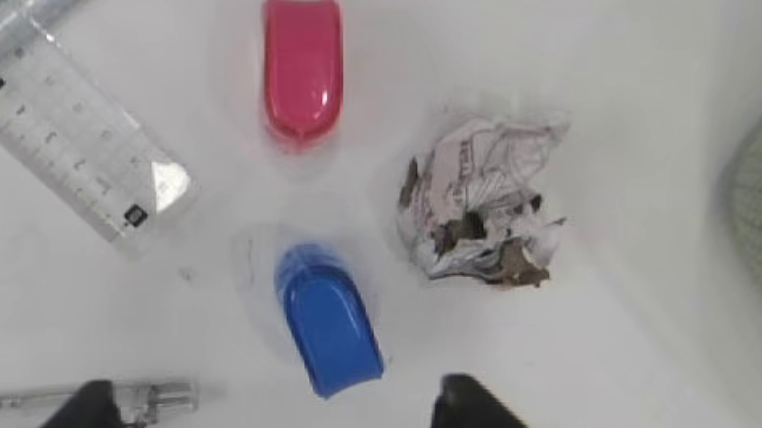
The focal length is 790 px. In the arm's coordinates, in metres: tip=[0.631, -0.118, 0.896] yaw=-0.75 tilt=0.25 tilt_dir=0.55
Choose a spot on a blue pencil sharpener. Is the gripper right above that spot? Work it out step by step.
Blue pencil sharpener: pixel (327, 321)
Spot straight below the gripper: (242, 257)
Error right in the picture ≈ 0.020 m
Error up in the picture ≈ -0.008 m
Picture right, in the arm's axes = (cos(yaw), sin(yaw)) = (cos(-0.75), sin(-0.75)) = (0.732, -0.682)
Picture up, in the arm's axes = (-sin(yaw), cos(yaw)) = (0.682, 0.732)
Move = error right × picture right + error up × picture up = 0.020 × (0.732, -0.682) + (-0.008) × (0.682, 0.732) = (0.009, -0.019) m
Target = tip + move = (0.631, -0.118) + (0.009, -0.019) = (0.640, -0.137) m
Distance to move = √(0.009² + (-0.019)²) = 0.021 m
Lined up (within 0.02 m)? 0.021 ≥ 0.02, so no
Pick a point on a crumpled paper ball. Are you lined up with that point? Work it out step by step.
Crumpled paper ball: pixel (480, 197)
Spot straight below the gripper: (242, 257)
Error right in the picture ≈ 0.057 m
Error up in the picture ≈ 0.021 m
Picture right, in the arm's axes = (cos(yaw), sin(yaw)) = (cos(-0.75), sin(-0.75)) = (0.732, -0.682)
Picture up, in the arm's axes = (-sin(yaw), cos(yaw)) = (0.682, 0.732)
Move = error right × picture right + error up × picture up = 0.057 × (0.732, -0.682) + 0.021 × (0.682, 0.732) = (0.056, -0.024) m
Target = tip + move = (0.631, -0.118) + (0.056, -0.024) = (0.687, -0.142) m
Distance to move = √(0.056² + (-0.024)²) = 0.061 m
Lined up (within 0.02 m)? 0.061 ≥ 0.02, so no
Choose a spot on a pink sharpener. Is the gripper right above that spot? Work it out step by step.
Pink sharpener: pixel (300, 66)
Spot straight below the gripper: (242, 257)
Error right in the picture ≈ 0.013 m
Error up in the picture ≈ 0.052 m
Picture right, in the arm's axes = (cos(yaw), sin(yaw)) = (cos(-0.75), sin(-0.75)) = (0.732, -0.682)
Picture up, in the arm's axes = (-sin(yaw), cos(yaw)) = (0.682, 0.732)
Move = error right × picture right + error up × picture up = 0.013 × (0.732, -0.682) + 0.052 × (0.682, 0.732) = (0.045, 0.029) m
Target = tip + move = (0.631, -0.118) + (0.045, 0.029) = (0.676, -0.089) m
Distance to move = √(0.045² + 0.029²) = 0.054 m
Lined up (within 0.02 m)? 0.054 ≥ 0.02, so no
